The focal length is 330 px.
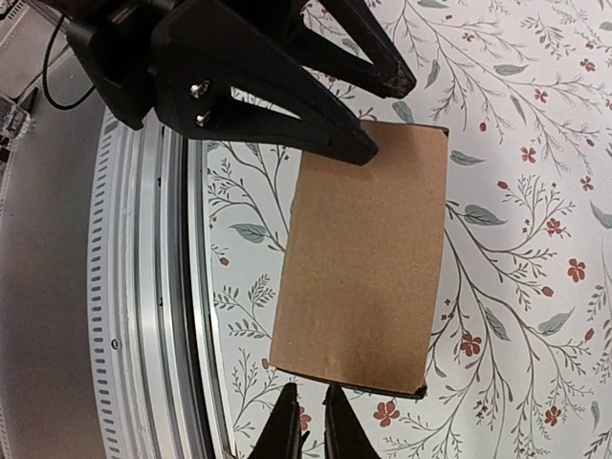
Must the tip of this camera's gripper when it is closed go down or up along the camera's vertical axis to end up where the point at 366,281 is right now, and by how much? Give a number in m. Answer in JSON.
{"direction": "up", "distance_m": 0.033}

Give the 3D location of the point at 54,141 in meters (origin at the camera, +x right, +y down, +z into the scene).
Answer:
(-0.415, -0.143, 0.412)

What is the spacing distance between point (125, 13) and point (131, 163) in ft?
0.949

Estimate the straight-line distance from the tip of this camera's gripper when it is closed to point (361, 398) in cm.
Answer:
13.1

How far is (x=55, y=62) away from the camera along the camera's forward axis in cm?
52.5

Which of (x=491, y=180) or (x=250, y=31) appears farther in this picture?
(x=491, y=180)

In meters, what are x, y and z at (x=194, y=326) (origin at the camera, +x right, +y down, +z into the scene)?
(-0.103, 0.090, 0.276)

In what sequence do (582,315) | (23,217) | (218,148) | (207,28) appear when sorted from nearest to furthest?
1. (207,28)
2. (582,315)
3. (218,148)
4. (23,217)

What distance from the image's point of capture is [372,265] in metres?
0.119

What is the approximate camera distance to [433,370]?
0.192m

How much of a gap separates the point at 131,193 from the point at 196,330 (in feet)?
0.527

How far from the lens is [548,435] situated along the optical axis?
0.500 ft

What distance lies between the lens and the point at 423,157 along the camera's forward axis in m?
0.123

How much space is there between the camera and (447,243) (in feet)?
0.691

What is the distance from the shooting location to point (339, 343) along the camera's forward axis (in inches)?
4.58

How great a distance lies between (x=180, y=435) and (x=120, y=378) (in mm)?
84

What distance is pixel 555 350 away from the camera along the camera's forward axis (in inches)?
6.61

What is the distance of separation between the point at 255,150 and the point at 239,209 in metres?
0.054

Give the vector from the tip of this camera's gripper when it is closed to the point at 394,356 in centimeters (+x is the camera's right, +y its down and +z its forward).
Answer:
(3.0, -0.6, 1.7)

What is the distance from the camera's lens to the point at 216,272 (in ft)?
0.846

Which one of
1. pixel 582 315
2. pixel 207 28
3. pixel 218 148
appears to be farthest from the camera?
pixel 218 148

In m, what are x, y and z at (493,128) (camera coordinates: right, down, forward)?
(0.145, -0.077, 0.218)

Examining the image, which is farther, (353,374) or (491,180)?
(491,180)

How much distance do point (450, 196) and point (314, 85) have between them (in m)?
0.161

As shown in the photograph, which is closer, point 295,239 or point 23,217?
point 295,239

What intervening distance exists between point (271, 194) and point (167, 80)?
0.563 ft

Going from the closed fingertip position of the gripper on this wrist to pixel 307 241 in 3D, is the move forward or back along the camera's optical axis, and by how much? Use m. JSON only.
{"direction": "forward", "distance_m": 0.034}
